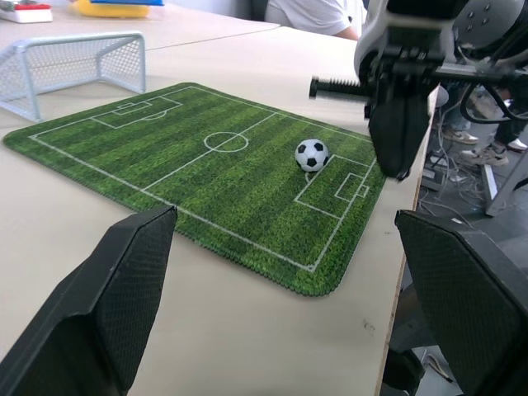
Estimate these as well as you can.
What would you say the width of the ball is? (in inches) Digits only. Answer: 0.9
